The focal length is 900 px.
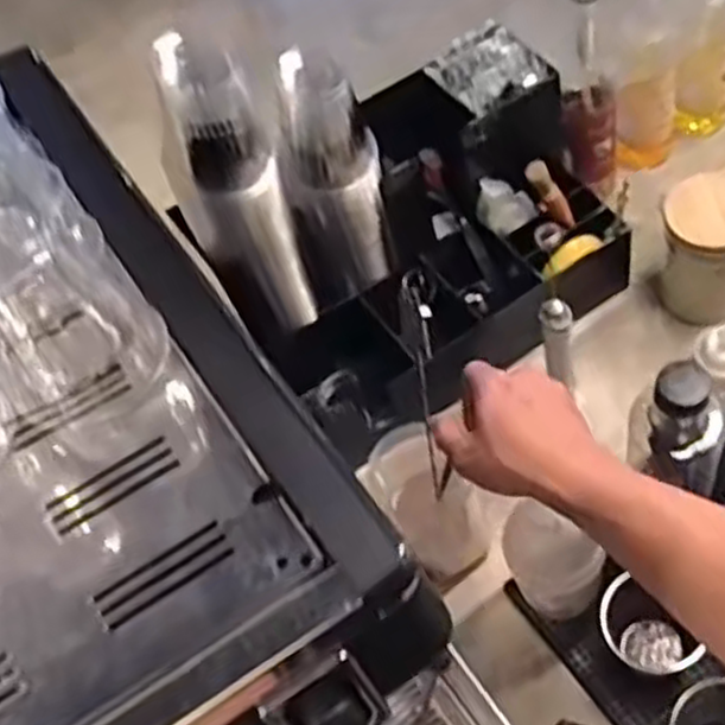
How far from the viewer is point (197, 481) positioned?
1.409 ft

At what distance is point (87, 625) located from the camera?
39.0 centimetres

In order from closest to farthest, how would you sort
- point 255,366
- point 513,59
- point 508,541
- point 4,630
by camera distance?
1. point 4,630
2. point 255,366
3. point 508,541
4. point 513,59

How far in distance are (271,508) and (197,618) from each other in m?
0.06

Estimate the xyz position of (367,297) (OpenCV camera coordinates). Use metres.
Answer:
(0.009, -0.065, 0.962)

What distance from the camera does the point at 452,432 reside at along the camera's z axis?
0.63 m

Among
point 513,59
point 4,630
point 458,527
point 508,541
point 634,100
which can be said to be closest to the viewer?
point 4,630

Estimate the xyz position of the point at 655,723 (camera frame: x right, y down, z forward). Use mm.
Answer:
(257, 320, 737)

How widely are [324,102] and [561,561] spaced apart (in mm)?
434

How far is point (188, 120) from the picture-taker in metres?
0.74

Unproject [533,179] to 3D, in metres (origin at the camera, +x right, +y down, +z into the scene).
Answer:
(0.178, -0.185, 0.936)

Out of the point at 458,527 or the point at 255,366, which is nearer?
the point at 255,366

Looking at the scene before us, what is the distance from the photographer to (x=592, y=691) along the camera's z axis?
0.78 metres

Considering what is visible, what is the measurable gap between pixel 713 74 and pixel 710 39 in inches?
1.85

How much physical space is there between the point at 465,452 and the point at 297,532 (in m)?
0.24

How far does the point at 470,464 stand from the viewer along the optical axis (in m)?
0.61

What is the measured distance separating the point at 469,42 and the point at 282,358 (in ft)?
1.25

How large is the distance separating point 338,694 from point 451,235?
27.27 inches

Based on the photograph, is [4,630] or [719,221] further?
[719,221]

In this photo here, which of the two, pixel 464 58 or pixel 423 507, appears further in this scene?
pixel 464 58

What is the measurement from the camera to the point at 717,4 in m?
1.03

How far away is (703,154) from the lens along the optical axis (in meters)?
1.10

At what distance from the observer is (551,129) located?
0.97 m
